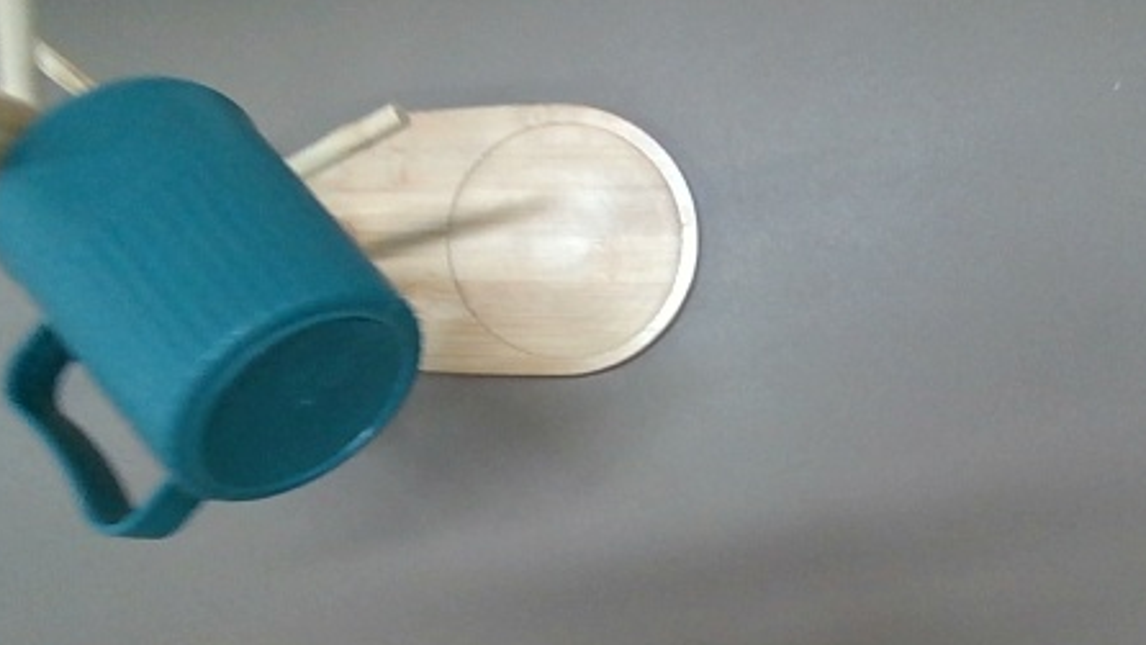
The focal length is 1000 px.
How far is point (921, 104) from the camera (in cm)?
49.7
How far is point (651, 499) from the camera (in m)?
0.507
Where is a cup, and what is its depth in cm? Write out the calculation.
Location: (181, 263)
Edges: (46, 113), (298, 486)
Span in the image = √((298 - 46)² + (486 - 113)²) = 450 px
Actual span ≈ 11.8 cm
Distance = focal length · actual span / span in the image = 1000 · 11.8 / 450 = 26.2 cm
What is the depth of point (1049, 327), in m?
0.499
